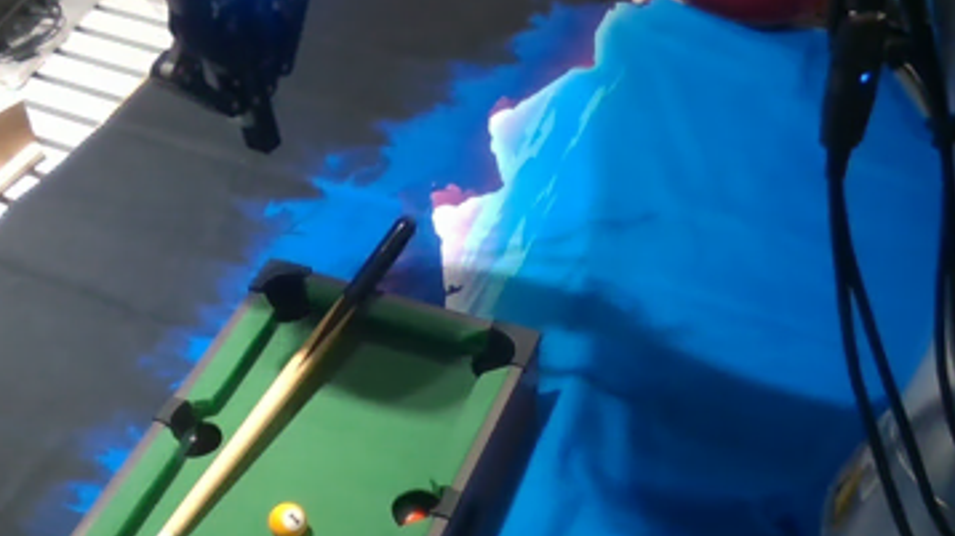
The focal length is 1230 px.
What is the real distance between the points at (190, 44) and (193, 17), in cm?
1.7
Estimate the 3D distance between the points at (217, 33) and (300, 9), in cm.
7.2
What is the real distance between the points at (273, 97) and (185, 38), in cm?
8.9
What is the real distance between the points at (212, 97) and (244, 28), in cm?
4.7
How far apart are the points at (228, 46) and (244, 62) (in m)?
0.01
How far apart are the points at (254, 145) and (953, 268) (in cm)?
45.8
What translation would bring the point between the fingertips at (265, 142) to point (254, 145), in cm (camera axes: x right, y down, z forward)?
-0.5, 0.5, -1.8
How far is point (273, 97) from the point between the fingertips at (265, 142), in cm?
3.4
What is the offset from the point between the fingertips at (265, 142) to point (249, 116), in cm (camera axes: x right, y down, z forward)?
-0.7, -1.1, -3.2
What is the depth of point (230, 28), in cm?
74.9
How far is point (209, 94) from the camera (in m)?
0.76
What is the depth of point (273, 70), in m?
0.80
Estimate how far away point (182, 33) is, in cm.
74.5
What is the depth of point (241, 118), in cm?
81.3
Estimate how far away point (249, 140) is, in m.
0.82
